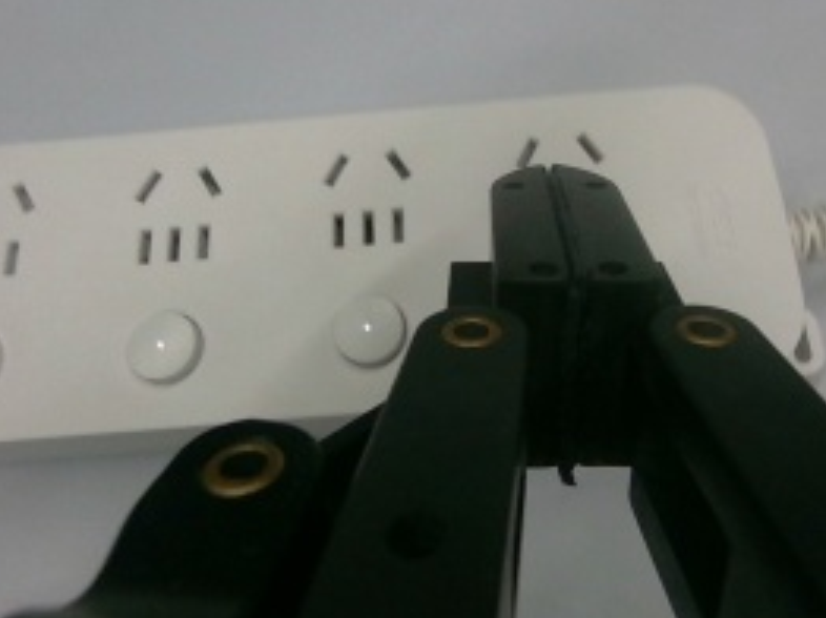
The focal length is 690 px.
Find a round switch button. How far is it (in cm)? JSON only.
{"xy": [165, 342], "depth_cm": 13.9}
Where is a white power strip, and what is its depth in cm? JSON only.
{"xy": [115, 291], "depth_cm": 14.4}
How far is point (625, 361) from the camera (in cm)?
8.2
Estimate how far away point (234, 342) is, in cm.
14.0
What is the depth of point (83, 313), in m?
0.143
